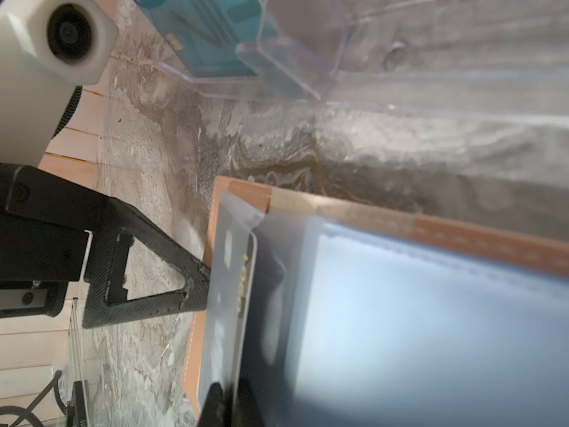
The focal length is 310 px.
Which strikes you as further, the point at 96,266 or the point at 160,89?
the point at 160,89

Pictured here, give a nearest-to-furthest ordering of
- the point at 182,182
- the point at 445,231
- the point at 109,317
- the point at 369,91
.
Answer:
the point at 445,231 → the point at 369,91 → the point at 109,317 → the point at 182,182

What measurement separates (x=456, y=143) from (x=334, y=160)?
0.03 metres

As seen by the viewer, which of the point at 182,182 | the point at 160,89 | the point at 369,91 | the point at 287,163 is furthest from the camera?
the point at 160,89

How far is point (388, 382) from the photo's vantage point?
69mm

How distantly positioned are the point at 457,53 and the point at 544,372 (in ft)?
0.19

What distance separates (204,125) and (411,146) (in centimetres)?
12.0

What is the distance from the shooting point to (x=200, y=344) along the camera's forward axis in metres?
0.13

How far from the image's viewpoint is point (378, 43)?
8.8cm

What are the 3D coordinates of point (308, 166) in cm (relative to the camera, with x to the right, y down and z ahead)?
(0.7, -1.4, 10.4)

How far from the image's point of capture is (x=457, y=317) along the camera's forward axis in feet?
0.20

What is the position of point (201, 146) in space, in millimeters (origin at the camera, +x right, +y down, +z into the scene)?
(-48, -35, 167)

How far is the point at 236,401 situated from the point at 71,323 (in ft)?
2.20

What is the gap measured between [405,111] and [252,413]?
79 millimetres

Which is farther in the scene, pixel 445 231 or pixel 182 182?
pixel 182 182

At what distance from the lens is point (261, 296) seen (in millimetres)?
101

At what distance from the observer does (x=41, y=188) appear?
4.59 inches

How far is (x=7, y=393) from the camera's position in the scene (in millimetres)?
518

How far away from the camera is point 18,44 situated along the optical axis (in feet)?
0.34

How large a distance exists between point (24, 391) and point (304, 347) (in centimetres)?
77.5

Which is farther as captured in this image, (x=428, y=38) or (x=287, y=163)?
(x=287, y=163)

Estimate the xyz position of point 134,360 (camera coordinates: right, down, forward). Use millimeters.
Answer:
(-120, 110, 223)

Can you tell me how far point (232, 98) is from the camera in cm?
14.7
